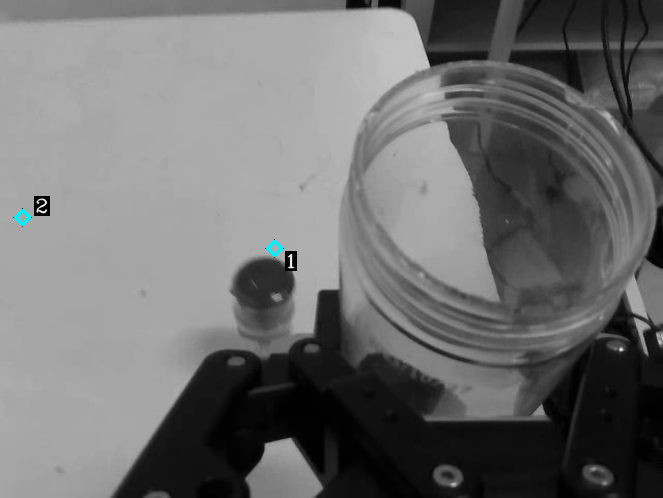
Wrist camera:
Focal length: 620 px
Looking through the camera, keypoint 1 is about 509 mm away.
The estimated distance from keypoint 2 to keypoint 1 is 211 mm.
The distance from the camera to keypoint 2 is 523 mm.
